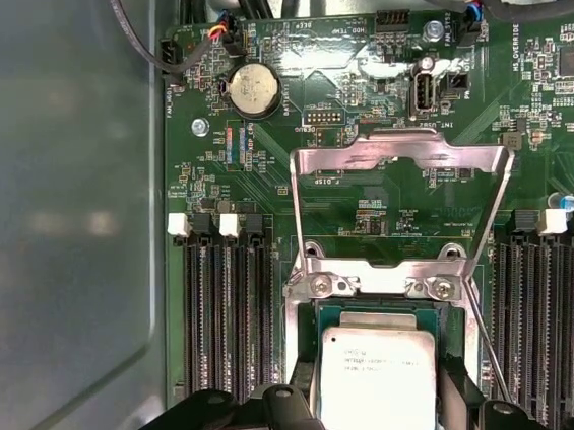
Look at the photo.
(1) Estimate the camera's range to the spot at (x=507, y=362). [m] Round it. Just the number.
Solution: 0.15
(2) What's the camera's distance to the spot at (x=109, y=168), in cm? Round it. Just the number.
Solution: 14
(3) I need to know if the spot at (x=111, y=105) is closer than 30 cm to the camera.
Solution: Yes.
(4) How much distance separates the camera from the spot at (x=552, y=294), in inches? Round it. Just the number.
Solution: 6
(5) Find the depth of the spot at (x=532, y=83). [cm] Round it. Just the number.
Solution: 15
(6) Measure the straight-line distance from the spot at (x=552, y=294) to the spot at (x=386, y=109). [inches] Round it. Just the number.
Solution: 4
